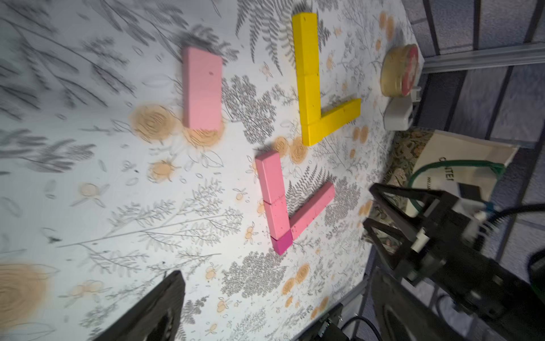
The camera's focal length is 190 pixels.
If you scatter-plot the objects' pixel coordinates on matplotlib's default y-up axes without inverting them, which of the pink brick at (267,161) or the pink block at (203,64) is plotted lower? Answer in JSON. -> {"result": "the pink block"}
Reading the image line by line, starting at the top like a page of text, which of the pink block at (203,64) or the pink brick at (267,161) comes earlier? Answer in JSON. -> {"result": "the pink block"}
